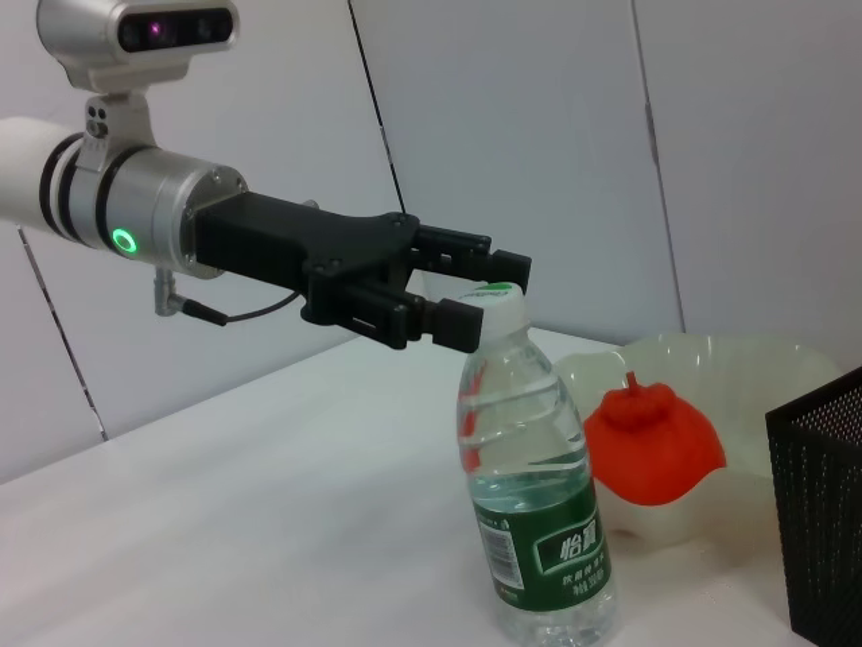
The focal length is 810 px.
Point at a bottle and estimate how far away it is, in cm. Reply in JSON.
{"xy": [540, 514], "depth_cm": 36.9}
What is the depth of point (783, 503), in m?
0.350
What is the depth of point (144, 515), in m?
0.654
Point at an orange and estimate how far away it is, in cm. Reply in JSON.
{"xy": [652, 440], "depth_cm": 46.7}
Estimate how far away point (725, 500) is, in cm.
41.8
